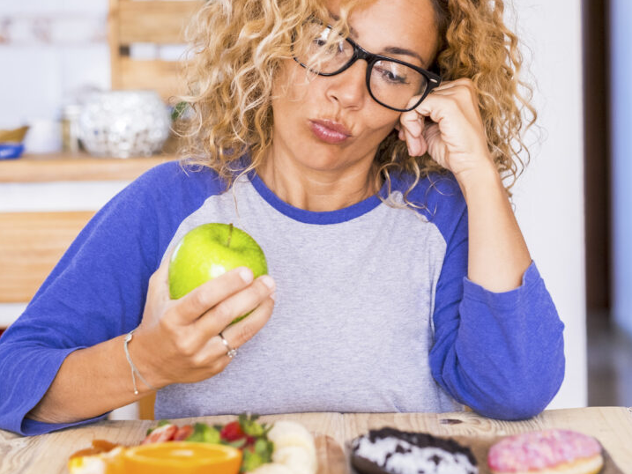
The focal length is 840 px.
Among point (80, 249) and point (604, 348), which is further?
point (604, 348)

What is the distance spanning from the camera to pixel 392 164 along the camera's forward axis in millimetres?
1332

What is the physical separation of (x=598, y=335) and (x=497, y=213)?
362cm

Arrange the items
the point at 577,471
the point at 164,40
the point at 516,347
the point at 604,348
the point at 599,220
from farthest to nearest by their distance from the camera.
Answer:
1. the point at 599,220
2. the point at 604,348
3. the point at 164,40
4. the point at 516,347
5. the point at 577,471

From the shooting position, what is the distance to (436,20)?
1.21 meters

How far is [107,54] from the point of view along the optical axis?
249cm

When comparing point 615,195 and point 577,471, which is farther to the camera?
point 615,195

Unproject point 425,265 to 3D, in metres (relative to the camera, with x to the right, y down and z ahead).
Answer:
(0.16, 0.04, 1.21)

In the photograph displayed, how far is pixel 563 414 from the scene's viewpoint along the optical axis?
100 centimetres

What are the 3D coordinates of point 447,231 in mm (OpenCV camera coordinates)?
(196, -9, 1241)

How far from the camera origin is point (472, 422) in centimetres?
99

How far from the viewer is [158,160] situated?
1.93 m

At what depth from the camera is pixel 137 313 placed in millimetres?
1156

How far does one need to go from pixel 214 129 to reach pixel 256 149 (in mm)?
70

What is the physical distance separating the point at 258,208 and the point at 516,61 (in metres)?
0.49

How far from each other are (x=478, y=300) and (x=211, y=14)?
0.61 meters

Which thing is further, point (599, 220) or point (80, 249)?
point (599, 220)

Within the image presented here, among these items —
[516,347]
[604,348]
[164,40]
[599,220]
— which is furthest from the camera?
[599,220]

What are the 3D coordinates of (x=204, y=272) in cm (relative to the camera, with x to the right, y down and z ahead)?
(-12, 4, 89)

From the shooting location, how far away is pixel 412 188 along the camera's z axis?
1.28 meters

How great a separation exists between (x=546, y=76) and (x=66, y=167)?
1.07 m

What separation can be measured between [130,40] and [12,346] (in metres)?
1.52

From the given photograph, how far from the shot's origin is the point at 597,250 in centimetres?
500
